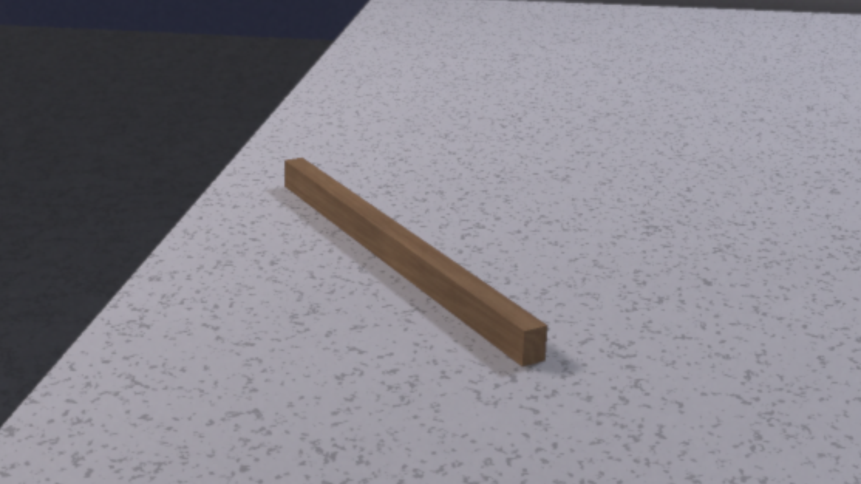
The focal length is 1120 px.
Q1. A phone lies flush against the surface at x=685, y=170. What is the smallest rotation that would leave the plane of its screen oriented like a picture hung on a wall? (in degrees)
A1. 90

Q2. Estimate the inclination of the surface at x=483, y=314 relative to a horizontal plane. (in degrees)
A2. 89

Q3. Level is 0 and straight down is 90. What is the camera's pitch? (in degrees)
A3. 22

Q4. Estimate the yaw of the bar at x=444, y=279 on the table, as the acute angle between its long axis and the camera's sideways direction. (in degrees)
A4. 60

